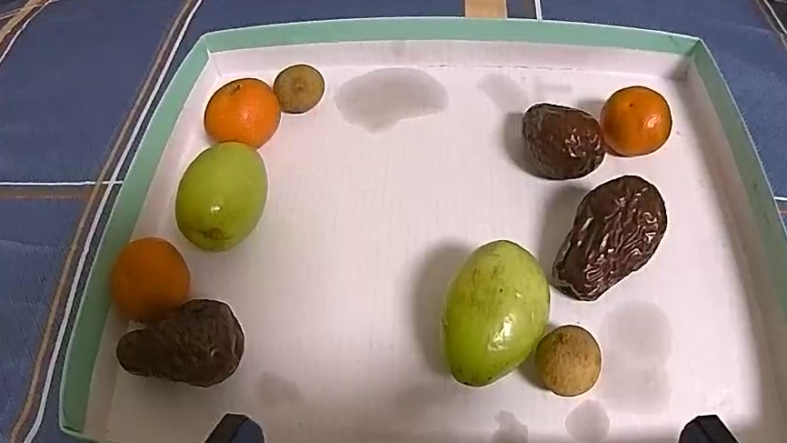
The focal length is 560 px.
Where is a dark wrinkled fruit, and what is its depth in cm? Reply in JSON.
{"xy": [618, 228], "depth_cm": 21.5}
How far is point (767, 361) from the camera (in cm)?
21.4
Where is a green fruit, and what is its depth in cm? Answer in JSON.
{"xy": [497, 302], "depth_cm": 18.7}
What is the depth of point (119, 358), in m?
0.192
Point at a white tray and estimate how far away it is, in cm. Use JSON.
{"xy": [402, 171], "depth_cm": 26.2}
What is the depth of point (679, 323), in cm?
22.4
